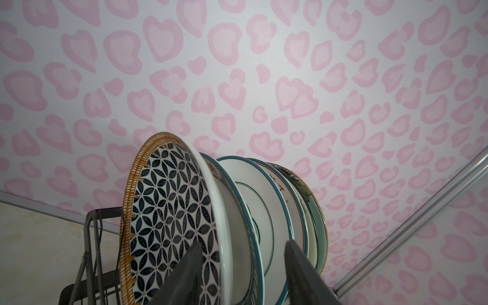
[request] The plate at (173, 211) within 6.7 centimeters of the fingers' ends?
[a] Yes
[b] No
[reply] [b]
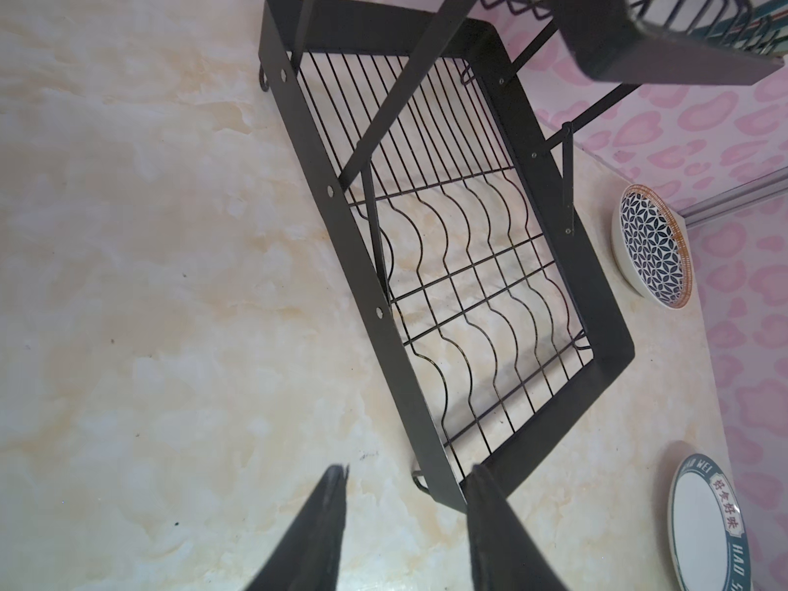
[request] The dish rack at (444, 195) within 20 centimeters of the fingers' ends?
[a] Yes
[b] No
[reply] [b]
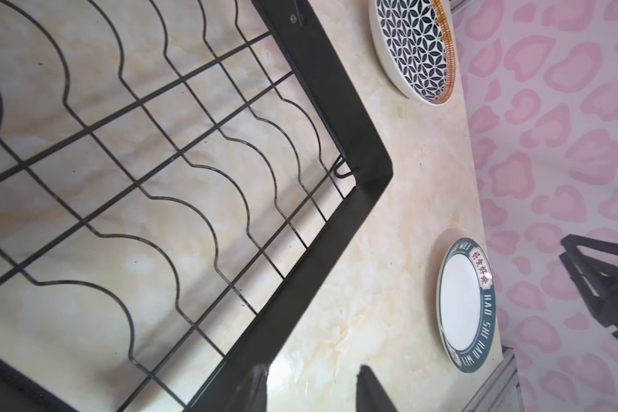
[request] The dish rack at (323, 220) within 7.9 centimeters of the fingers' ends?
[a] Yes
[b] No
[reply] [b]
